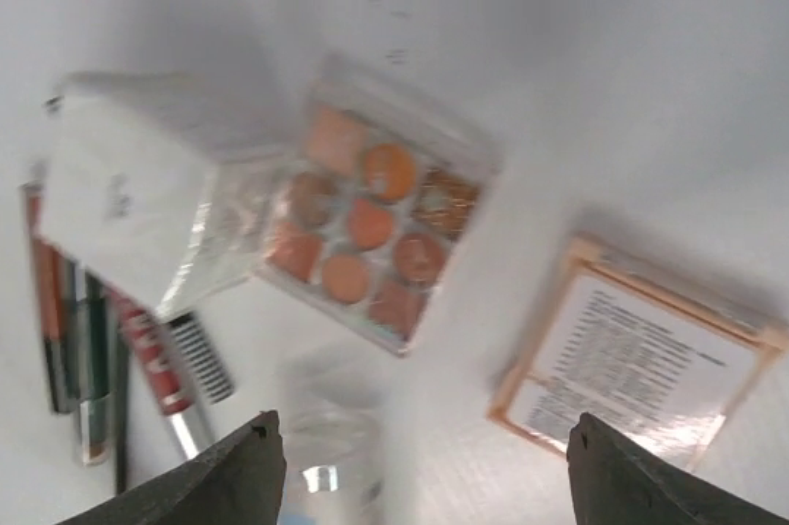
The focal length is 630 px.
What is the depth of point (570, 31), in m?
0.17
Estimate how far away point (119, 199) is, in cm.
18.4
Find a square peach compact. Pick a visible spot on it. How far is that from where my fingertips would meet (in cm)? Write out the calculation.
Where the fingertips would meet: pixel (425, 423), depth ~ 14.9 cm
Square peach compact: pixel (387, 182), depth ~ 20.1 cm
Ahead = object depth - fingertip depth = 20.1 - 14.9 = 5.2 cm
Right of the fingertips ~ -1.3 cm
Down from the fingertips ~ -7.1 cm
Distance = sqrt(ahead**2 + right**2 + down**2) = sqrt(5.2**2 + (-1.3)**2 + (-7.1)**2) = 8.9 cm
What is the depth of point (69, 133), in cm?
18.2
